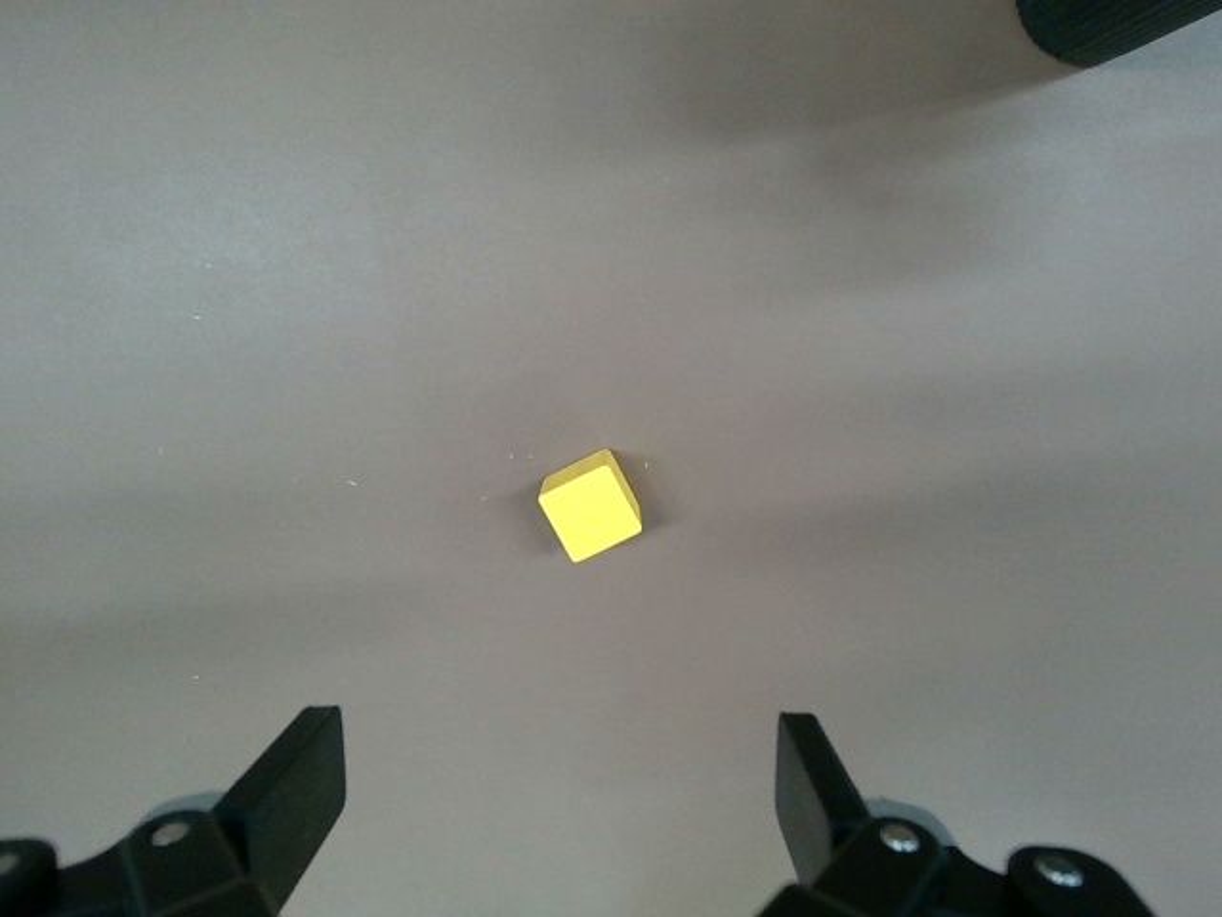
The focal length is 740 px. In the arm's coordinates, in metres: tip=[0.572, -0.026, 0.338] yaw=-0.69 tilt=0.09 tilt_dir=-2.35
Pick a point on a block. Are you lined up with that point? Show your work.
Block: at (590, 505)
Where the gripper would land: (597, 458)
Offset right in the image: about -0.003 m
Offset up in the image: about -0.026 m
Image right, in the arm's axes = (cos(yaw), sin(yaw)) = (cos(-0.69), sin(-0.69)) = (0.771, -0.637)
Image up, in the arm's axes = (-sin(yaw), cos(yaw)) = (0.637, 0.771)
Move = offset right * image right + offset up * image up = -0.003 * (0.771, -0.637) + (-0.026) * (0.637, 0.771) = (-0.019, -0.018) m
Goal = tip + move = (0.572, -0.026) + (-0.019, -0.018) = (0.553, -0.044) m
Distance to move = sqrt((-0.019)^2 + (-0.018)^2) = 0.026 m
Lined up (within 0.02 m)? 0.026 >= 0.02, so no
